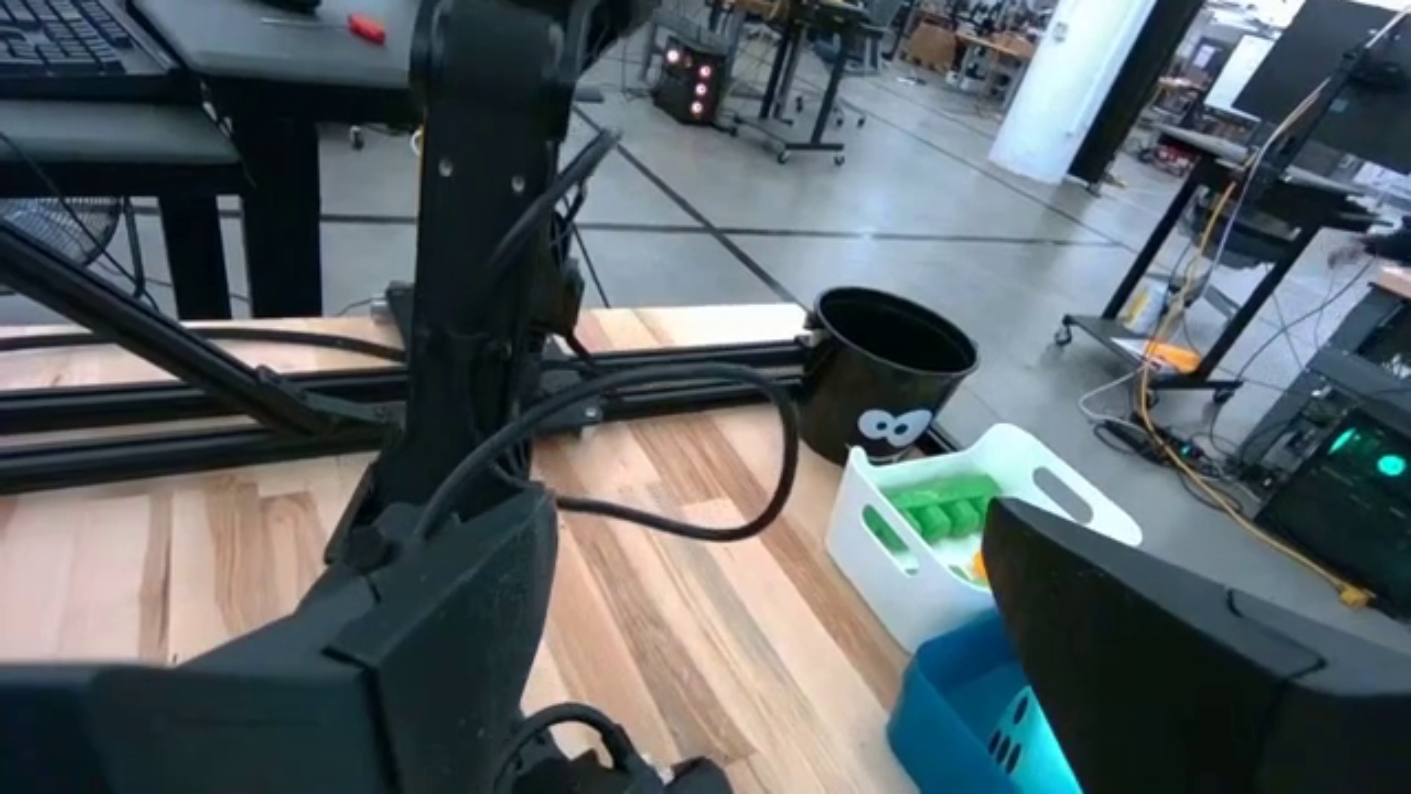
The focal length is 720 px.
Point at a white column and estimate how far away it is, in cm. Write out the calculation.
Position in the image: (1041, 106)
Edges: (1032, 60), (1103, 96)
Apparent span = √((1103 - 1032)² + (96 - 60)²) = 80 px
Actual span ≈ 58.4 cm
Depth = focal length × actual span / apparent span = 720 × 58.4 / 80 = 525.6 cm
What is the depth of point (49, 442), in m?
0.428
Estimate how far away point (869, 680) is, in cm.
44.8
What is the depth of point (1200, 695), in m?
0.066
